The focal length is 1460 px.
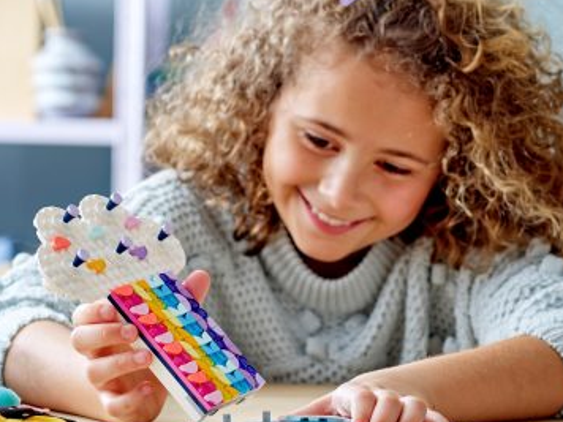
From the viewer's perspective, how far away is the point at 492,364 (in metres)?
1.07

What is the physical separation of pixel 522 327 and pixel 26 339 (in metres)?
0.40

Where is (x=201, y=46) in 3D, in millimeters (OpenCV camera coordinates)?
(-85, -176, 1557)

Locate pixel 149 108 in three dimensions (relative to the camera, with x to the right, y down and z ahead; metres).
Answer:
(-0.20, -0.16, 2.24)

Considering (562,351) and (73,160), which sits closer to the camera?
(562,351)

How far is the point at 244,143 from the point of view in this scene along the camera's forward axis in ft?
4.58

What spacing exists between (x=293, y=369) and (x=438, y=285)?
16 cm

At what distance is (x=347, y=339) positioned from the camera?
139cm

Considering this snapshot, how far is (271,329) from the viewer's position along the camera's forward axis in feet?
4.50

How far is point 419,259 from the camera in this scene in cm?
140

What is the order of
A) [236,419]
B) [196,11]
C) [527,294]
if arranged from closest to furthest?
[236,419] < [527,294] < [196,11]

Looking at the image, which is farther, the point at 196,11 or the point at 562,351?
the point at 196,11

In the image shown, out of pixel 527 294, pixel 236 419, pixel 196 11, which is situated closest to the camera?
pixel 236 419

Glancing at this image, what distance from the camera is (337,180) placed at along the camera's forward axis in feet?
4.08

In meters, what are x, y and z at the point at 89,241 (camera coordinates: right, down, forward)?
(-0.12, 0.02, 0.91)

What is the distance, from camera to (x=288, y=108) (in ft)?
4.29

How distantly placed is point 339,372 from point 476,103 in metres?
0.28

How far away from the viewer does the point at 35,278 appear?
1234mm

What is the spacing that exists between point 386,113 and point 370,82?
30 millimetres

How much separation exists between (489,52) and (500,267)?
197 millimetres

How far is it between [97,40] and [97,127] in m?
0.35

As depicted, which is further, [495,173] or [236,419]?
[495,173]

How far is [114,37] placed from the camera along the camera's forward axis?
287 centimetres
